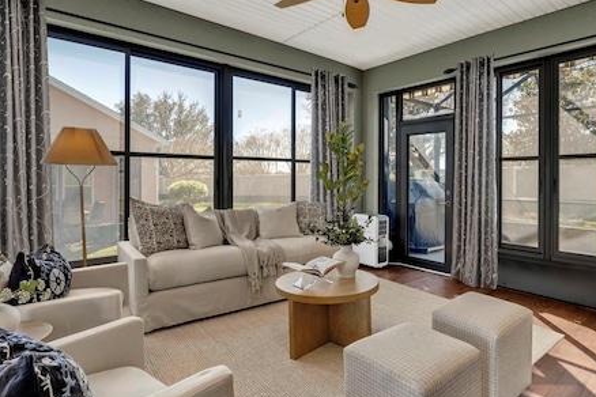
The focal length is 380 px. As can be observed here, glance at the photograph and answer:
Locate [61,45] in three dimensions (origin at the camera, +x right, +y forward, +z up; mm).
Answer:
(-2001, 3548, 1329)

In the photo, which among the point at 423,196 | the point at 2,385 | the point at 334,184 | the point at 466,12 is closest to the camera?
the point at 2,385

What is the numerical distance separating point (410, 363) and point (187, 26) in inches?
147

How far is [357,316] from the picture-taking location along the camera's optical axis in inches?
102

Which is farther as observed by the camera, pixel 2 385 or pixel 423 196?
pixel 423 196

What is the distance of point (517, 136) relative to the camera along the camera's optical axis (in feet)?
12.2

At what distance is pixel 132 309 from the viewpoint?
3123 mm

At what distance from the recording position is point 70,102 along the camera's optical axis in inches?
142

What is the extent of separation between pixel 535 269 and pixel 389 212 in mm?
2054

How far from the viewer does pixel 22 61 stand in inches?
126

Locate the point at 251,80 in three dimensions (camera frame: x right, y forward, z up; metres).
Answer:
(-0.53, 4.59, 1.40)

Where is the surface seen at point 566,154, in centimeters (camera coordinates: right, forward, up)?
(257, 334, 42)

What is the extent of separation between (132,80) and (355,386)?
136 inches

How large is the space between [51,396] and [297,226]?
3253 mm

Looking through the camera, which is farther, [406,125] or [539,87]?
[406,125]

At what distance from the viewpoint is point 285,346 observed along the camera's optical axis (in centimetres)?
273

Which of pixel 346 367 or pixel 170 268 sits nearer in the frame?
pixel 346 367

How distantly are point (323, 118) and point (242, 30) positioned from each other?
4.60 ft

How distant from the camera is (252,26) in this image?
13.5 feet

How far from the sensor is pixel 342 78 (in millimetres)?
5029

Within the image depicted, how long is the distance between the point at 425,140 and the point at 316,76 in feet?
5.33

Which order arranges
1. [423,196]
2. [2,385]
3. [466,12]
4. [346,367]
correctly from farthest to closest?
1. [423,196]
2. [466,12]
3. [346,367]
4. [2,385]

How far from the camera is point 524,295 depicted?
3626 mm
